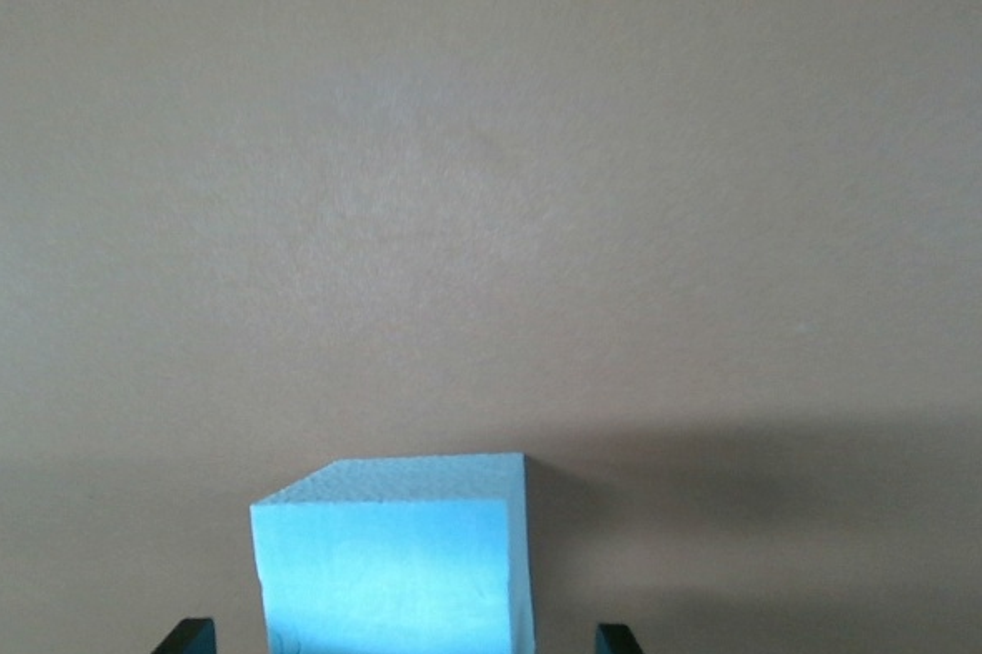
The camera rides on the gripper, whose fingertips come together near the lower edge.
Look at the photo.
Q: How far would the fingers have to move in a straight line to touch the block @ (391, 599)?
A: About 3.6 cm straight-line.
